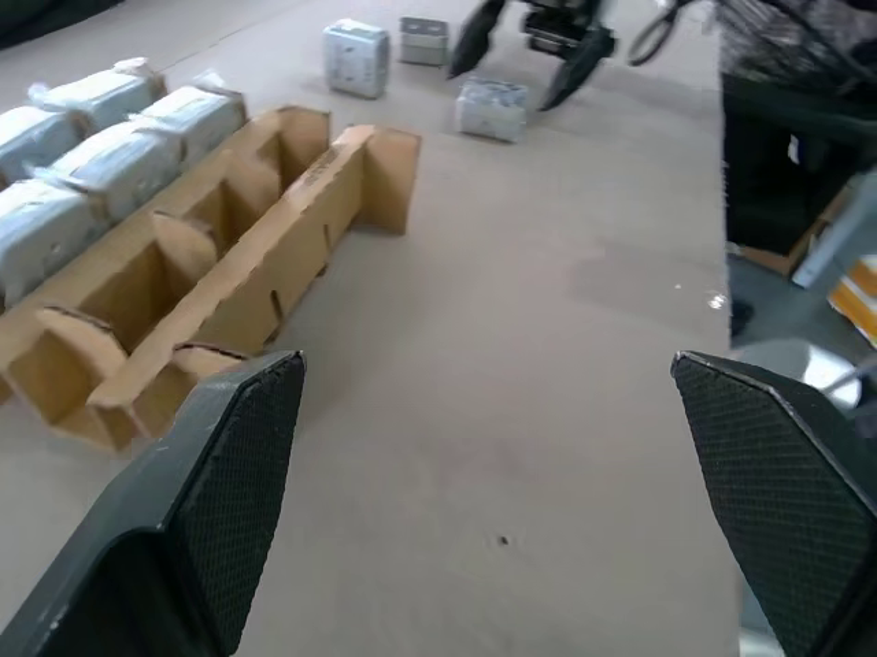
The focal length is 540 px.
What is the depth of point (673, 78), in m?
0.449
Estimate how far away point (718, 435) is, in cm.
8.9
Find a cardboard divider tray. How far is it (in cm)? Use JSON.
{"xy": [147, 288], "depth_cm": 18.5}
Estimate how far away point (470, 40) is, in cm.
40.2
